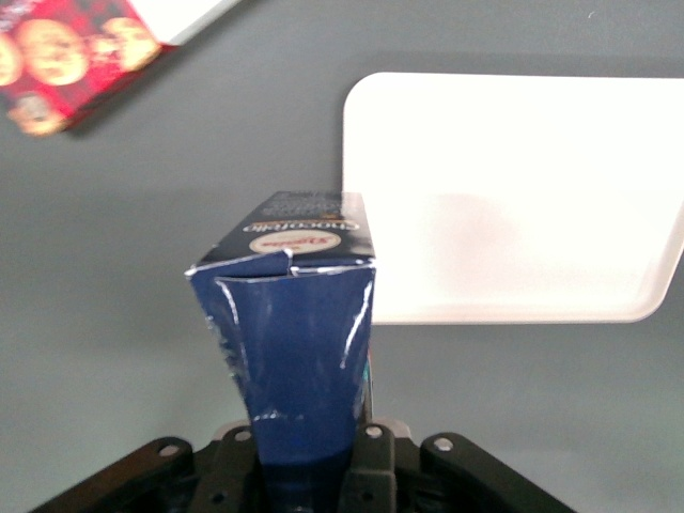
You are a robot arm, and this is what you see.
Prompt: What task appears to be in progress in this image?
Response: The gripper appears to be handling a blue box, possibly to move it to the tray.

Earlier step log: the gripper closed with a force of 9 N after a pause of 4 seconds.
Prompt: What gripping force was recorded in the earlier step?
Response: The recorded gripping force was 9 N.

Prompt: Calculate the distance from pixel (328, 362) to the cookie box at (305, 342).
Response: Measured point to point, pixel (328, 362) and the cookie box at (305, 342) are 0.7 centimetres apart.

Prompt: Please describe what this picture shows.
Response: The picture shows a dark blue box between the black fingers of a gripper, with a pale tray and part of a red package with pictures of cookies on a grey surface.

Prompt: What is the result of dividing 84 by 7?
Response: The result of dividing 84 by 7 is 12.

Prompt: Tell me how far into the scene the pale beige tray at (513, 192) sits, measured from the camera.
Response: In this image, the depth of the pale beige tray at (513, 192) is roughly 36.4 centimetres.

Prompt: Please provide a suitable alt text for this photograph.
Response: A black gripper at a blue box beside a pale tray on a grey surface.

